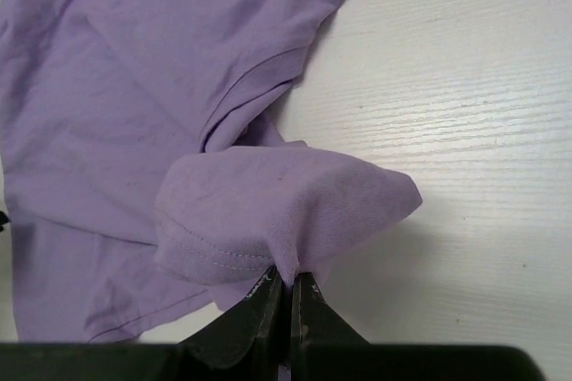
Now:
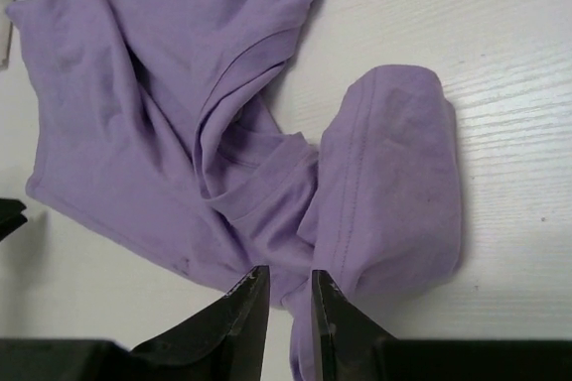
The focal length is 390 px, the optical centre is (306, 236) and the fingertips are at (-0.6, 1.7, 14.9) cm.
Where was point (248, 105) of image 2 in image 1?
[255, 120]
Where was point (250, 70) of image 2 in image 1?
[259, 86]
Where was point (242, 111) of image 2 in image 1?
[249, 125]
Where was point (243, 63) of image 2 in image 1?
[252, 79]
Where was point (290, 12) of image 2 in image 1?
[301, 31]
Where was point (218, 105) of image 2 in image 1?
[227, 117]
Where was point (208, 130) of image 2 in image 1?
[214, 141]
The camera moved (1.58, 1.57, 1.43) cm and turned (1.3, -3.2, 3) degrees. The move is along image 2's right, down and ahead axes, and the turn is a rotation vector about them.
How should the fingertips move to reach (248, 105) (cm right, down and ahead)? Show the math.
Same point in image 1: (255, 120)
Lens distortion: small
Without the rotation = (255, 120) rotated by (-1.3, 3.2, -3) degrees = (272, 132)
Disparity in y = 132 - 105 = 27 px
Pixels from centre = 132 - 236 = -104 px
Depth = (focal length * move down - pixels from centre * move ahead) / disparity = (390 * 1.57 - (-104) * 1.43) / 27 = (612.3 - (-148.72)) / 27 = 761.02 / 27 = 28.2 cm
Right of the camera = (x - centre x) * depth / focal length = (248 - 306) * 28.2 / 390 = -4.2 cm
Down from the camera = (y - centre y) * depth / focal length = (105 - 236) * 28.2 / 390 = -9.5 cm
From the fingertips = (right, down, depth) - fingertips = (-4.2, -9.5, 28.2) - (-0.6, 1.7, 14.9) = (-3.6, -11.2, 13.3) cm
Between the fingers? no
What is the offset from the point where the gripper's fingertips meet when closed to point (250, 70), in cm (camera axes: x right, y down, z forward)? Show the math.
Same point in image 1: (259, 86)
Lens distortion: small
Without the rotation = (259, 86) rotated by (-1.3, 3.2, -3) degrees = (274, 99)
Disparity in y = 99 - 70 = 29 px
Pixels from centre = 99 - 236 = -137 px
Depth = (focal length * move down - pixels from centre * move ahead) / disparity = (390 * 1.57 - (-137) * 1.43) / 29 = (612.3 - (-195.91)) / 29 = 808.21 / 29 = 27.9 cm
Right of the camera = (x - centre x) * depth / focal length = (250 - 306) * 27.9 / 390 = -4.0 cm
Down from the camera = (y - centre y) * depth / focal length = (70 - 236) * 27.9 / 390 = -11.9 cm
From the fingertips = (right, down, depth) - fingertips = (-4.0, -11.9, 27.9) - (-0.6, 1.7, 14.9) = (-3.4, -13.6, 13.0) cm
Between the fingers? no
